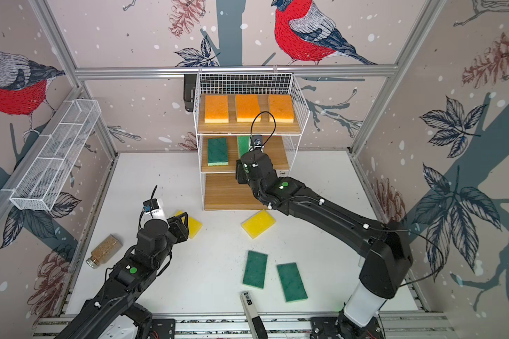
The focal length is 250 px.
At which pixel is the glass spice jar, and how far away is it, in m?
(108, 247), 0.878 m
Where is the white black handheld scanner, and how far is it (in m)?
(259, 335), 0.692 m
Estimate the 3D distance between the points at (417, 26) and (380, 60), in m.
0.136
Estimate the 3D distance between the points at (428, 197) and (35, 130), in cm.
125.7
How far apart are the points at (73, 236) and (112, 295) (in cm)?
55.4
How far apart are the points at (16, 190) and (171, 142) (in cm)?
68.5
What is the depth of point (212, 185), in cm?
108.7
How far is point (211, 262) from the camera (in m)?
0.890
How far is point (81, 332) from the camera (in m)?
0.456
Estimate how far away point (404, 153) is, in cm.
92.7
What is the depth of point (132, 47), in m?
0.907
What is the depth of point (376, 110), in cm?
107.5
